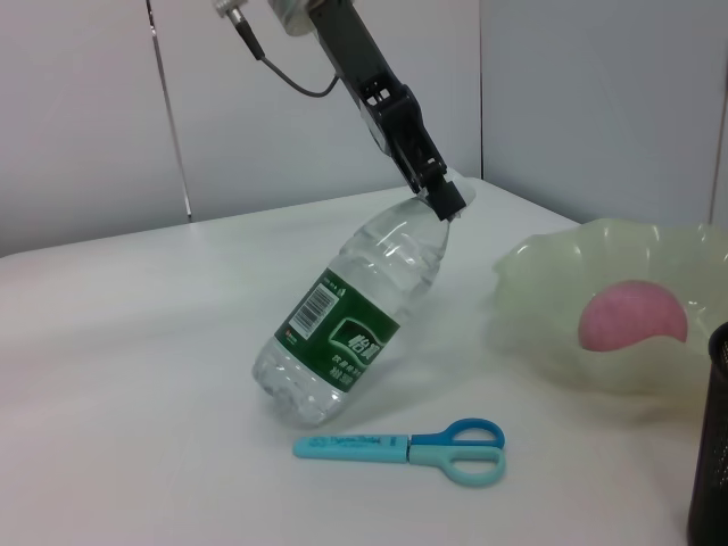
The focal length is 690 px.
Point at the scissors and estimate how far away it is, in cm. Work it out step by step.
Position in the image: (438, 449)
Opposite edges: (294, 452), (503, 452)
Size in pixels = 503 - 294 = 209 px
True size ≈ 12.2 cm
Distance from the camera = focal length * true size / size in pixels = 690 * 12.2 / 209 = 40.3 cm
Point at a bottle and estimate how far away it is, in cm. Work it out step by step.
Position in the image: (342, 324)
Opposite edges: (317, 280), (392, 336)
Size in pixels = sqrt((392 - 317)^2 + (336 - 280)^2) = 94 px
True size ≈ 5.7 cm
Distance from the camera = focal length * true size / size in pixels = 690 * 5.7 / 94 = 41.8 cm
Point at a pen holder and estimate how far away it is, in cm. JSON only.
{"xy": [709, 506], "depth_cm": 31.0}
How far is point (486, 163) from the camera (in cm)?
96.5
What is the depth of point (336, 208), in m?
0.853
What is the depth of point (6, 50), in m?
0.722
